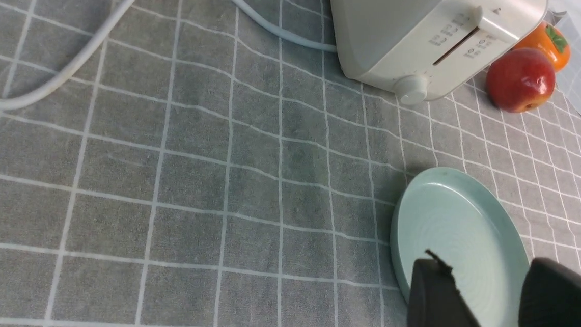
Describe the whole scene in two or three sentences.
A grey cloth with a white grid pattern covers the surface, with a mint-green plate on the right and a white cable at the upper left. A white appliance with a dark slot and a knob stands at the top, next to a round red item and an orange one. Dark gripper fingers show at the bottom edge.
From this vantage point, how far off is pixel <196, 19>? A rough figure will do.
~379 millimeters
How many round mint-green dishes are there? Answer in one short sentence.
There is one round mint-green dish.
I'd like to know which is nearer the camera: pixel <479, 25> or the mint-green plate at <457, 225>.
Pixel <479, 25>
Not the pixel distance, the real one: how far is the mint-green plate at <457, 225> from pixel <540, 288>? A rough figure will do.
~392 millimeters
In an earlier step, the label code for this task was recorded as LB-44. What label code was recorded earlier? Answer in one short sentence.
The label code recorded earlier was LB-44.
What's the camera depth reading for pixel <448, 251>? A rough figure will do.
~451 millimeters
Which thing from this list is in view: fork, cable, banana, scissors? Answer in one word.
Cable
